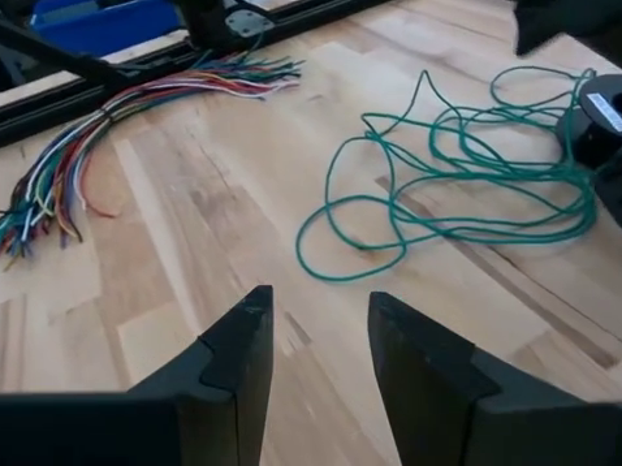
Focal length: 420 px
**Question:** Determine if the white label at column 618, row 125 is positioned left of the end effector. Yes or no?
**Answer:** No.

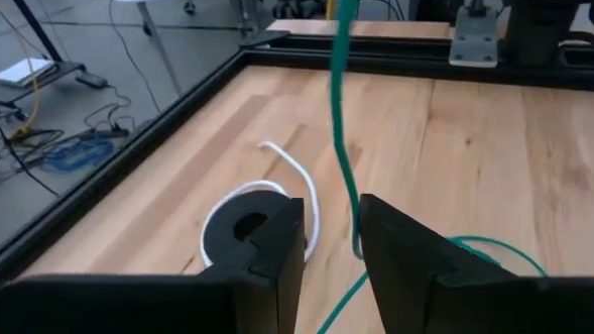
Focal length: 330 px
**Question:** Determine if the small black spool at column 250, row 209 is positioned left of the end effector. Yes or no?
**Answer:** Yes.

